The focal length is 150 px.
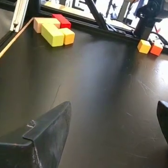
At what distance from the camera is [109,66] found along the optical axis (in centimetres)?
38.3

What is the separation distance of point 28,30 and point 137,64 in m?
0.306

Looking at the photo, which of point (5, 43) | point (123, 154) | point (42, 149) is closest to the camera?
point (42, 149)

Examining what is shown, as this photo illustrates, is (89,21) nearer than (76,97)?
No

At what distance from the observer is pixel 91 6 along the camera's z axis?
0.456 metres

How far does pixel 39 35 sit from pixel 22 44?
0.066 metres

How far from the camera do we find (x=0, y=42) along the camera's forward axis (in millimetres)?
357

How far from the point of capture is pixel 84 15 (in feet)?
1.769

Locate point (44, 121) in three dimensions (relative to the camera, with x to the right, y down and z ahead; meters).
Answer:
(-0.019, 0.018, 0.077)

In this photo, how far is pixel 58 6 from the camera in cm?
57.3

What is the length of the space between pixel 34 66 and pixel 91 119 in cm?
16.3

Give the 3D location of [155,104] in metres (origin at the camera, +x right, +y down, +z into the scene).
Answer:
(0.153, 0.044, 0.315)

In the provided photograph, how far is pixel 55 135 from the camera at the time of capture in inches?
3.10

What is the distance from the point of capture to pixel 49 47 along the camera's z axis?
15.19 inches

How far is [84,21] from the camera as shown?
526mm

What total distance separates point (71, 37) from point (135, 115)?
0.256 metres

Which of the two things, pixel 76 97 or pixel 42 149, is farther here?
pixel 76 97
